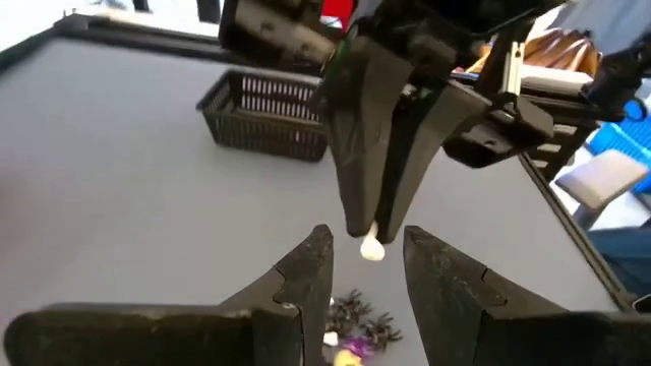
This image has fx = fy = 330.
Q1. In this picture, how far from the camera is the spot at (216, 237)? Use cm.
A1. 29.4

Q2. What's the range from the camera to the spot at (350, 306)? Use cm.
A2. 26.1

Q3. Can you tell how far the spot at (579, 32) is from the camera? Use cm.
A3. 112.5

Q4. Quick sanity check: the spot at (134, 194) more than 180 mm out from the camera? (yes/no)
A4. yes

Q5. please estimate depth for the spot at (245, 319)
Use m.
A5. 0.035

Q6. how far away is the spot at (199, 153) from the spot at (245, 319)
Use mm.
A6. 369

